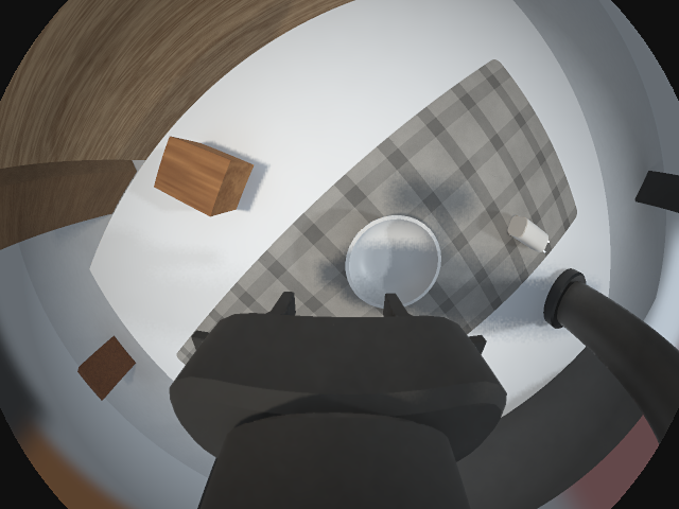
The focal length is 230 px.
what depth is the bowl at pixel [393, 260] at
Give it in centimeters.

Approx. 20.6 centimeters

Tell me the end-effector-frame translation to the plug. Give it in centimeters.

Right 18.3 centimeters, up 3.5 centimeters, forward 5.4 centimeters

Looking at the image, does the bowl sit to the right of the end effector?

Yes

How far ahead of your fingertips is the block, counting only the way the gripper faces in centimeters?

Approx. 3.4 centimeters

Camera view: the block left or right of the gripper?

Left

